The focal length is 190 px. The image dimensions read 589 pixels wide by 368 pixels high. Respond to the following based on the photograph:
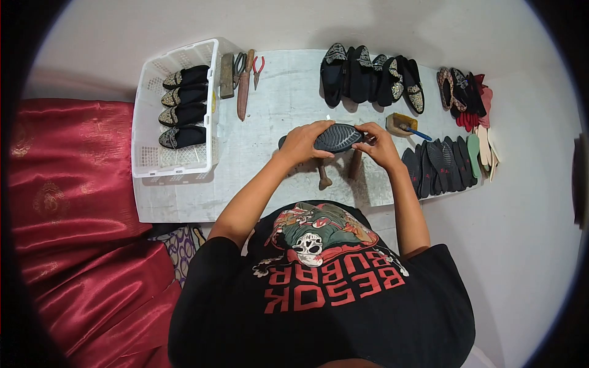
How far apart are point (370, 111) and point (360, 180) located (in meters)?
0.290

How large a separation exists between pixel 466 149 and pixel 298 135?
953mm

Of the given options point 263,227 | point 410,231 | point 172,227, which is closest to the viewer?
point 410,231

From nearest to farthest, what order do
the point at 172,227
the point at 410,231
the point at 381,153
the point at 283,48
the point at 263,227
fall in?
the point at 410,231 → the point at 381,153 → the point at 263,227 → the point at 283,48 → the point at 172,227

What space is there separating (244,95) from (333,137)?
1.265ft

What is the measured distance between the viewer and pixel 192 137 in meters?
0.630

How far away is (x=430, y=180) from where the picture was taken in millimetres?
713

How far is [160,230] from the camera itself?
90.8cm

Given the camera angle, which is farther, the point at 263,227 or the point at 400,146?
the point at 400,146

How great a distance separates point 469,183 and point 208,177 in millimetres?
1276

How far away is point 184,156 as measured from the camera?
641 mm

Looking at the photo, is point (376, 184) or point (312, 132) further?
point (376, 184)

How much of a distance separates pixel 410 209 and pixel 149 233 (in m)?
1.299

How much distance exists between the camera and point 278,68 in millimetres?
652

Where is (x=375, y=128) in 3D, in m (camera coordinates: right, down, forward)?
(0.199, -0.138, 0.449)

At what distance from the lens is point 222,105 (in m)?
0.646

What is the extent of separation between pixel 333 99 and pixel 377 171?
332 mm

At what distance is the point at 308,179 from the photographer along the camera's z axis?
69.6 cm

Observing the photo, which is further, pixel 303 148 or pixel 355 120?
pixel 355 120

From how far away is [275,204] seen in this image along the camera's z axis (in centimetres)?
71.4

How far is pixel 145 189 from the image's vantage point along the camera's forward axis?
63.4 centimetres

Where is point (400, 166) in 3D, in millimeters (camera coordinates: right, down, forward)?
(251, -37, 421)

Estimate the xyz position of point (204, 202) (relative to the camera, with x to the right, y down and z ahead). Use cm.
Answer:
(-36.5, 7.9, 66.4)
